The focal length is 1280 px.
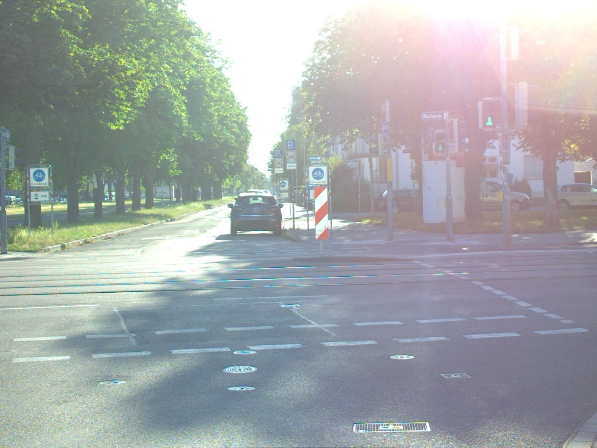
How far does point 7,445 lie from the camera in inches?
307

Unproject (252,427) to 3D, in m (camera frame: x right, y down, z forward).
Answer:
(-0.30, 1.31, 8.27)

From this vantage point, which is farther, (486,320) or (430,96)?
(430,96)

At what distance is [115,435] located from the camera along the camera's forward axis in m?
8.05

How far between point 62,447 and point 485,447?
2.55 metres

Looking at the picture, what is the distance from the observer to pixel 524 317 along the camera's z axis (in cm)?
1399

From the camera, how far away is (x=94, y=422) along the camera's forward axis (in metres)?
8.50

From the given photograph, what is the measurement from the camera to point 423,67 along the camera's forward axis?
36.7 meters

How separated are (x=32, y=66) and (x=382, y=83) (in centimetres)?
1369

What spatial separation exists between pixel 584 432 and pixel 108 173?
209 ft

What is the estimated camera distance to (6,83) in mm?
41681

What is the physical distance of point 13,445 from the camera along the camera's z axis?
7820 millimetres

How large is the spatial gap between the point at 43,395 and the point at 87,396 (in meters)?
0.38

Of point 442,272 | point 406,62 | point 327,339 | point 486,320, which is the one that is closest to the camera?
point 327,339

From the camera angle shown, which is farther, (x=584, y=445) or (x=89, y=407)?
(x=89, y=407)

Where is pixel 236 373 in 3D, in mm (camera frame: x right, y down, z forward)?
(-510, 1228, 10570)

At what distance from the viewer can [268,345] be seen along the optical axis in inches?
474

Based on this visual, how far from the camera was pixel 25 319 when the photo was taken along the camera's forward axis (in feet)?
48.1

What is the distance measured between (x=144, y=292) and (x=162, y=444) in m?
10.0

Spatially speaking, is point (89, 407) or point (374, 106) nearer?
point (89, 407)

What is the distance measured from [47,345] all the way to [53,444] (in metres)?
4.65

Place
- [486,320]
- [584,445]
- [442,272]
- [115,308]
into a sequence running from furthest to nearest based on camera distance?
[442,272] > [115,308] > [486,320] > [584,445]

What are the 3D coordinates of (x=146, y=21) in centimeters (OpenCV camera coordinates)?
(-575, -762, 4851)
